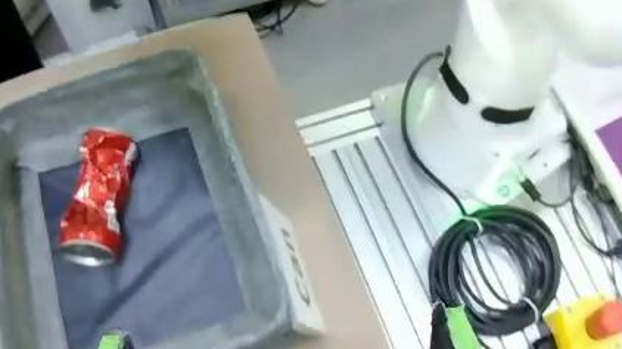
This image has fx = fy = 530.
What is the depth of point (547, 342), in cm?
51.5
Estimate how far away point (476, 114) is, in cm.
51.4
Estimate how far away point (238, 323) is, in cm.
43.3
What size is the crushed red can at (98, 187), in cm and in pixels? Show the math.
Physical size: about 12.2 cm
Opposite edges: (87, 264), (107, 131)
Apparent size = sqrt((107 - 87)^2 + (264 - 131)^2) = 134 px
